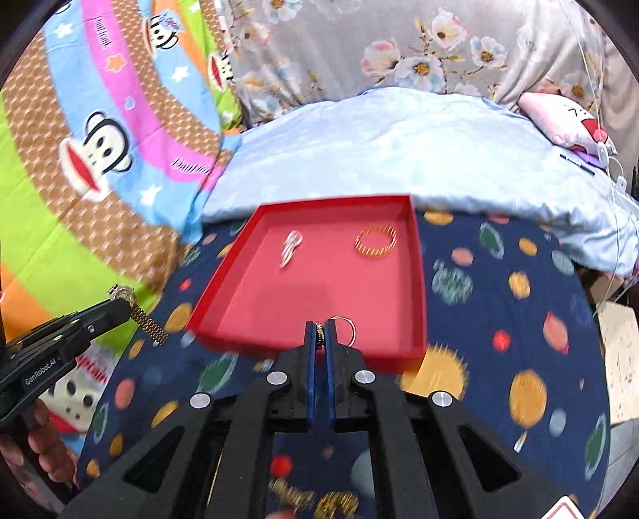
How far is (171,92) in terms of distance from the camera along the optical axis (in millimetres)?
516

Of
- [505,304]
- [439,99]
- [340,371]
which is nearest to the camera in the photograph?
[340,371]

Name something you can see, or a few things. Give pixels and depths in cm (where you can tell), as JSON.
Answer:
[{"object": "beaded bracelet", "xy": [318, 333]}, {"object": "monkey-print blanket", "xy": [100, 140]}, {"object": "metal ring", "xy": [346, 328]}, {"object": "navy planet-print cloth", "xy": [519, 319], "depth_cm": 20.9}, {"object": "gold ring", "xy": [376, 242]}, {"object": "ornament", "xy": [290, 248], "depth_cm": 35.8}]

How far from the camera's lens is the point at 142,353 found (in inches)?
11.19

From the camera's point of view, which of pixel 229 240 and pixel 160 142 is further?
pixel 160 142

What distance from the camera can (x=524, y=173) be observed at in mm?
357

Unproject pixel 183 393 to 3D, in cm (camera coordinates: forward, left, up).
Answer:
(23.3, 16.3, -14.8)

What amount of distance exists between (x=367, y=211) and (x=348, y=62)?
0.884 metres

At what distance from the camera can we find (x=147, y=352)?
28.4 cm

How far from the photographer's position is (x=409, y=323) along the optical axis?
24.4cm

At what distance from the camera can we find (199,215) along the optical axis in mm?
457

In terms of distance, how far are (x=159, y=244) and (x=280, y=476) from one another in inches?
17.03

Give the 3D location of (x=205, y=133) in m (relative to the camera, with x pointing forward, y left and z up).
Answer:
(0.598, 0.343, 0.400)

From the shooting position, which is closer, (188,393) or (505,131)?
(188,393)

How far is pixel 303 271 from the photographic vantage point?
0.334 m

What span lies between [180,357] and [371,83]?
1156 mm

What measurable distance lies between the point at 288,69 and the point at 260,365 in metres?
1.144

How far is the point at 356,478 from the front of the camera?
150mm
